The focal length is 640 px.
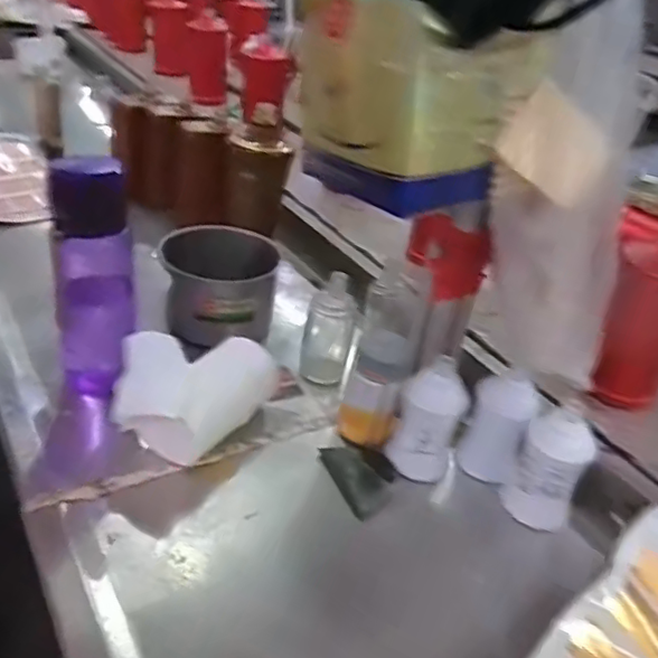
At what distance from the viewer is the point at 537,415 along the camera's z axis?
1.853 feet

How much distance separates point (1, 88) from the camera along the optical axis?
156.3 cm

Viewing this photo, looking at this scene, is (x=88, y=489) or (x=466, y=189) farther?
(x=88, y=489)

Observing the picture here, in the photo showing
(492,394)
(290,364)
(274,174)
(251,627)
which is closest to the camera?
(251,627)

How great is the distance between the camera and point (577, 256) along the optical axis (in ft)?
1.58

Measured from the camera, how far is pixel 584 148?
0.46 m

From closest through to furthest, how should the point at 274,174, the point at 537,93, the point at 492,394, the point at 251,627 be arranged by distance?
1. the point at 537,93
2. the point at 251,627
3. the point at 492,394
4. the point at 274,174

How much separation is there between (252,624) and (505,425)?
0.905 ft

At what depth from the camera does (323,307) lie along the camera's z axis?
68.5 centimetres

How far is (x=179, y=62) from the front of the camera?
1.71 m

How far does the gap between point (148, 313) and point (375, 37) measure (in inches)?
15.22

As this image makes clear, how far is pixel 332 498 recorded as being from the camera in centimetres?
56.7

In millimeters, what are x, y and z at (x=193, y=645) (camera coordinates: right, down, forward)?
(-99, 231, 467)

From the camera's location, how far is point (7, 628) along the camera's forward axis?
2.895ft

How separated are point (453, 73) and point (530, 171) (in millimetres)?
103

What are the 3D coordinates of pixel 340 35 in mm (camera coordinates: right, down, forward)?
(8, -193, 421)

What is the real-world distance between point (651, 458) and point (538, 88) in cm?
38.6

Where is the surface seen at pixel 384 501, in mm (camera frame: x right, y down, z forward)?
(49, 154, 572)

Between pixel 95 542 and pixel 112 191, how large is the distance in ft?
0.94

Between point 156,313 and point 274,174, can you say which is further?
point 274,174

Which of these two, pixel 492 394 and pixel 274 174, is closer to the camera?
pixel 492 394

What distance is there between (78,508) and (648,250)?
1.939 feet

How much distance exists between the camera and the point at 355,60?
422 millimetres
